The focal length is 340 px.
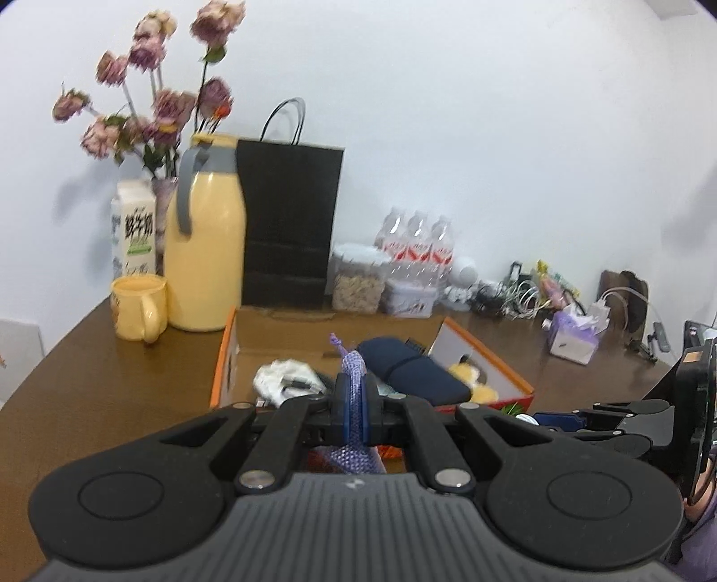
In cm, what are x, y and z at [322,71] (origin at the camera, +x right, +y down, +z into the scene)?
(-7.5, -51.3, 62.7)

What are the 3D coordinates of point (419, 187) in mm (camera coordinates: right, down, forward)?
(154, -271, 774)

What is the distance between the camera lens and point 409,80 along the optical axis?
674 mm

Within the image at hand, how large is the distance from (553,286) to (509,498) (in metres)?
1.023

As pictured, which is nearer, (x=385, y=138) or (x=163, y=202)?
(x=163, y=202)

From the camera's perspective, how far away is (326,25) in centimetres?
58.2

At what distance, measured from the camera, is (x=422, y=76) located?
2.219ft

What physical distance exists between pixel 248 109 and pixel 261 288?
398mm

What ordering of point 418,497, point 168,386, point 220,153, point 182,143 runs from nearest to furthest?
point 418,497
point 168,386
point 220,153
point 182,143

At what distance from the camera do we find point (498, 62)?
692mm

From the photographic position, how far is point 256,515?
0.047 m

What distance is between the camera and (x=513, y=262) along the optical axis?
91.4cm

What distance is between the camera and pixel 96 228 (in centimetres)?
60.7

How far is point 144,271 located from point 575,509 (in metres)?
0.659

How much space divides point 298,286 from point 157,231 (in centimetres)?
30.4

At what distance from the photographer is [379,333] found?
502 millimetres

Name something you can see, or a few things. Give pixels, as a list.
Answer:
- purple drawstring cloth pouch (355, 385)
